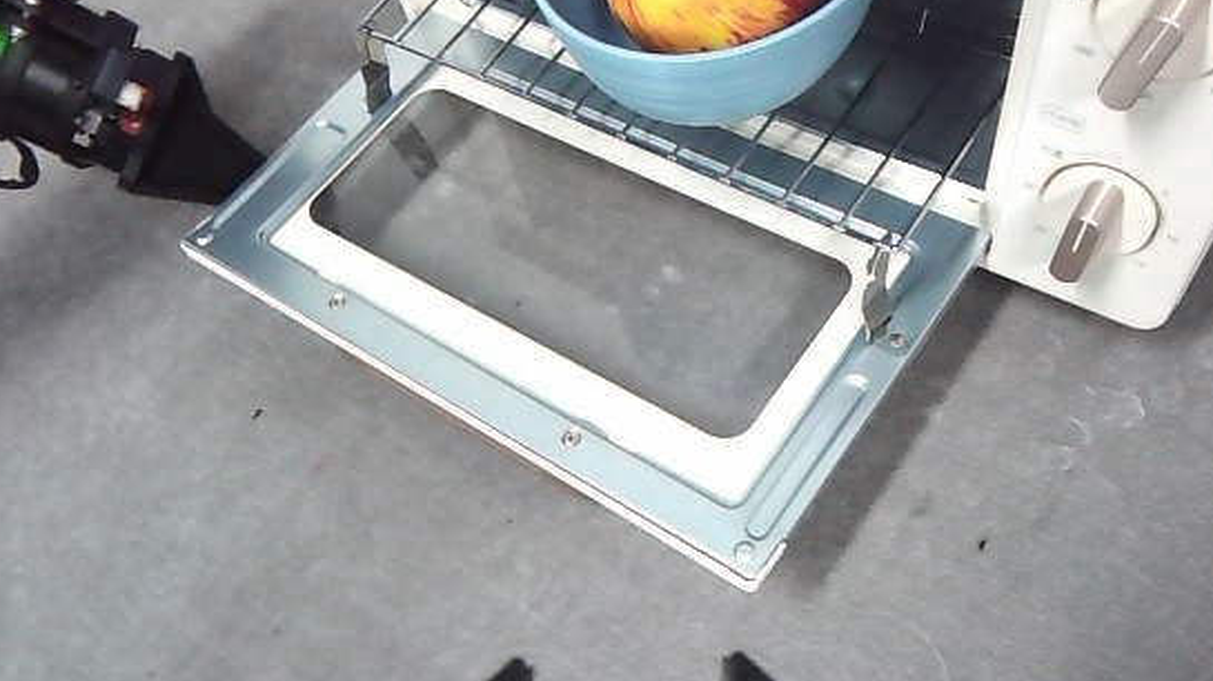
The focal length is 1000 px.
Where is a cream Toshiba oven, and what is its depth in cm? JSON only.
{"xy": [677, 312], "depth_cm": 42.7}
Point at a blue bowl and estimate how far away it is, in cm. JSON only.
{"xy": [726, 85], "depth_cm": 31.6}
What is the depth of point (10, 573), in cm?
42.1
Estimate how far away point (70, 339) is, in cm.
47.6
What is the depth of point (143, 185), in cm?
45.5
